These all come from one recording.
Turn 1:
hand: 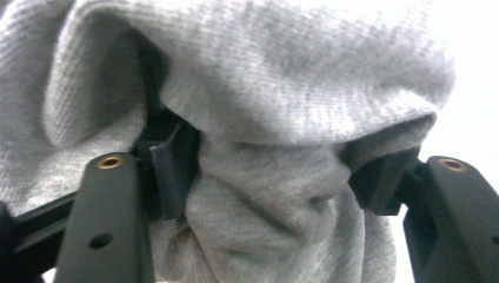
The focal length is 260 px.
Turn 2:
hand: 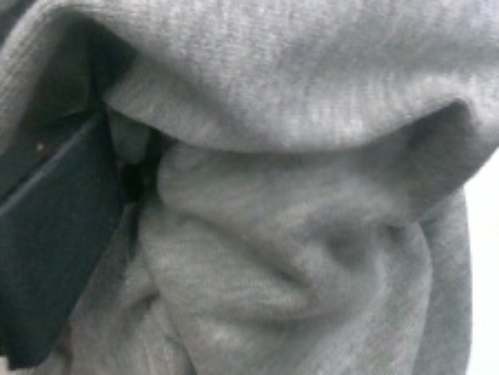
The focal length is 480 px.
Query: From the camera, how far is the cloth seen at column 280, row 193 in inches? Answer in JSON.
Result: {"result_in": 3.5}
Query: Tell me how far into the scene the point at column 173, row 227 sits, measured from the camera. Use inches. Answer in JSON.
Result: {"result_in": 4.3}
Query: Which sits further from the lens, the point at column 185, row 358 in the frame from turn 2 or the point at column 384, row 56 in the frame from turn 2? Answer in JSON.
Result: {"result": "point at column 185, row 358 in the frame from turn 2"}
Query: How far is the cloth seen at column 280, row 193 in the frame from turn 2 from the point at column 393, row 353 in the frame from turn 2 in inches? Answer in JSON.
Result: {"result_in": 2.4}
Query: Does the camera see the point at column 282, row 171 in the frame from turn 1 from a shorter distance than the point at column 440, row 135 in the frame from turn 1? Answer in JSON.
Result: {"result": true}
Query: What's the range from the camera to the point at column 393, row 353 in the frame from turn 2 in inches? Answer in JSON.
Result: {"result_in": 4.7}
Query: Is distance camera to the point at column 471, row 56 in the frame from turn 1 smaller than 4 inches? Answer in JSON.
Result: {"result": false}
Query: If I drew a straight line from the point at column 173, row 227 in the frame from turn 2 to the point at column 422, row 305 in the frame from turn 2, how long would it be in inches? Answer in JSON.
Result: {"result_in": 2.6}
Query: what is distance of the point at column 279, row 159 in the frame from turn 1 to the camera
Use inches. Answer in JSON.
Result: {"result_in": 2.9}
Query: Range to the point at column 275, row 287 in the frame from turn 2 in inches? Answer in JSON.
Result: {"result_in": 3.8}
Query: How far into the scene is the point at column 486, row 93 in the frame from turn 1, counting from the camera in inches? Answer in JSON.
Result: {"result_in": 7.4}
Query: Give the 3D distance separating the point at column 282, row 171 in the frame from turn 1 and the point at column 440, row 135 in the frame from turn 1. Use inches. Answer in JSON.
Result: {"result_in": 6.3}
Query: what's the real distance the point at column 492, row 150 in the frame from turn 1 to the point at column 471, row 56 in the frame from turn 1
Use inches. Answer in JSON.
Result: {"result_in": 2.9}
